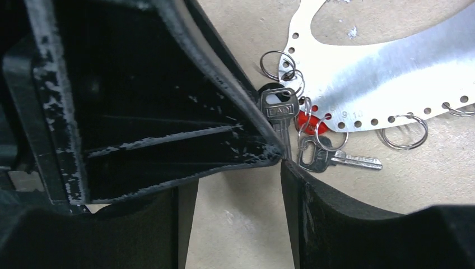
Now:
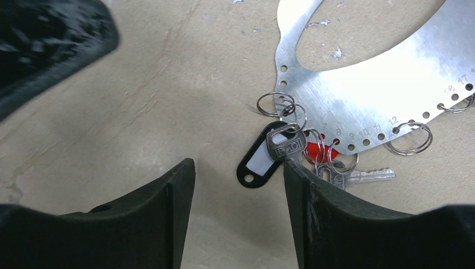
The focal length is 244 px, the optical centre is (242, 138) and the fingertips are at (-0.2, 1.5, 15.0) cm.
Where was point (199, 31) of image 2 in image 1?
out of view
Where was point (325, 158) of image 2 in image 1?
[313, 130]
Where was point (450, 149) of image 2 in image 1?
[448, 156]
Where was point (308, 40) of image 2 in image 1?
[326, 14]
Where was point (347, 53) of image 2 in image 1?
[362, 34]
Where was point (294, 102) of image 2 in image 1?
[296, 68]
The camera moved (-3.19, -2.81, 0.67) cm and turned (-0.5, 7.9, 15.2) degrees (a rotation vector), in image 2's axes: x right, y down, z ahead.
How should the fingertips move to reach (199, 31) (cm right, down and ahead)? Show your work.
In image 1: out of view, so can't triangulate
Depth by eye ~ 15.2 cm
Right of the camera = (x - centre x) * depth / focal length = (199 - 242) * 15.2 / 244 = -2.7 cm
Down from the camera = (y - centre y) * depth / focal length = (31 - 138) * 15.2 / 244 = -6.7 cm
From the fingertips = (right, down, depth) - fingertips = (-2.7, -6.7, 15.2) - (-0.2, 1.5, 15.0) = (-2.5, -8.2, 0.2) cm
Would closing now pinch that exact spot? no
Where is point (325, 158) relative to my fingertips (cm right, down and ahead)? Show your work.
In image 1: (313, 130)
Lens distortion: small
With the camera's turn undone = (313, 130) rotated by (0.5, -7.9, -15.2) degrees = (273, 115)
Parallax in x = 273 - 325 = -52 px
Pixels from centre = 273 - 242 = 31 px
Depth = (focal length * move right - pixels from centre * move ahead) / parallax = (244 * (-3.19) - 31 * 0.67) / (-52) = (-778.36 - 20.77) / (-52) = -799.13 / (-52) = 15.4 cm
Right of the camera = (x - centre x) * depth / focal length = (325 - 242) * 15.4 / 244 = 5.2 cm
Down from the camera = (y - centre y) * depth / focal length = (158 - 138) * 15.4 / 244 = 1.3 cm
From the fingertips = (right, down, depth) - fingertips = (5.2, 1.3, 15.4) - (-0.2, 1.5, 15.0) = (5.4, -0.2, 0.4) cm
Would closing now pinch that exact spot? no
